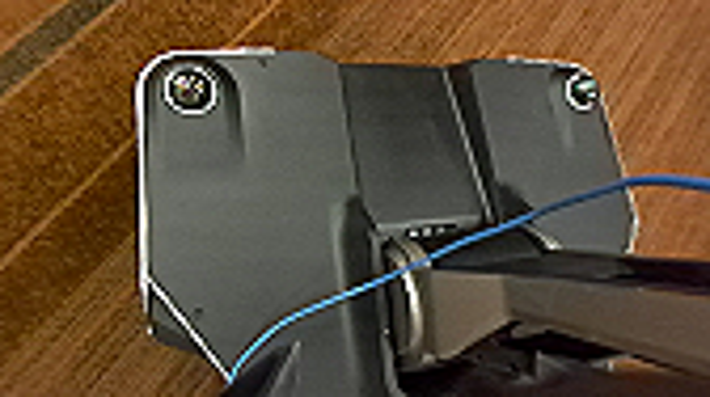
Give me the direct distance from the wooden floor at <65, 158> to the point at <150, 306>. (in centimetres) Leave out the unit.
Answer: 39.7
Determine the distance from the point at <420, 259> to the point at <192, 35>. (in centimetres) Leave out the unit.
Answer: 60.0
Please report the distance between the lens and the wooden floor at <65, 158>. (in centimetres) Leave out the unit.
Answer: 61.2
